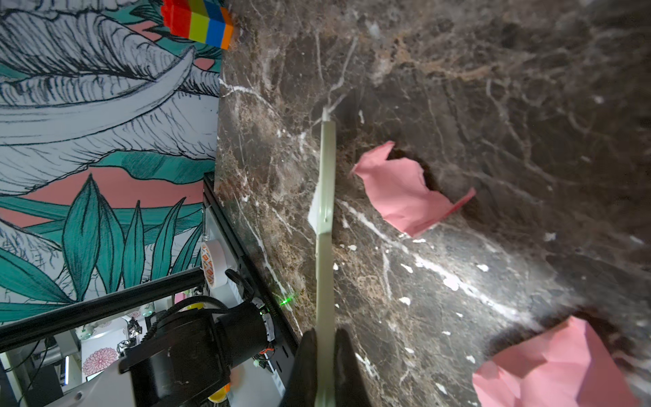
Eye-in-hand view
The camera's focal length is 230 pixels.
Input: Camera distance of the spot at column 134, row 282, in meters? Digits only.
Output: 0.541
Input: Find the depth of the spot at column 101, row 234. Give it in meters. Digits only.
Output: 0.436
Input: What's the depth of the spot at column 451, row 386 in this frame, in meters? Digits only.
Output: 0.145
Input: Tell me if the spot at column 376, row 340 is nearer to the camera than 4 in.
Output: No
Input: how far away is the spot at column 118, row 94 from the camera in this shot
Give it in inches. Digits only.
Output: 13.4
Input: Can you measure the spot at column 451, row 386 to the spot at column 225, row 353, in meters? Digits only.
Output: 0.235
